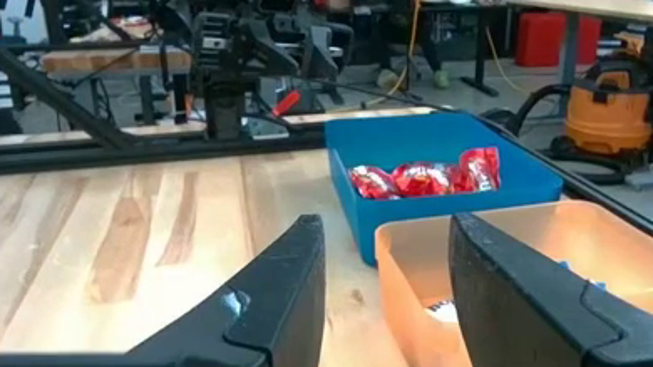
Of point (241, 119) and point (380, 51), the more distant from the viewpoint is point (380, 51).
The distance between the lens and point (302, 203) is 23.5 in.
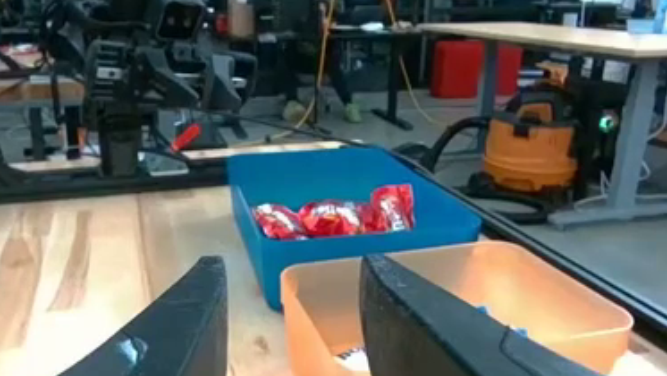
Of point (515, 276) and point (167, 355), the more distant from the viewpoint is point (515, 276).
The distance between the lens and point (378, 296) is 4.0 in.
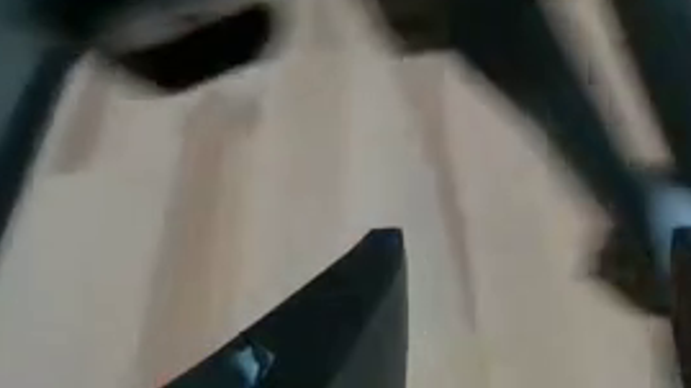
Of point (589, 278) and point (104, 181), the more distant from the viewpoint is point (104, 181).
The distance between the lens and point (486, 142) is 15.1 in.
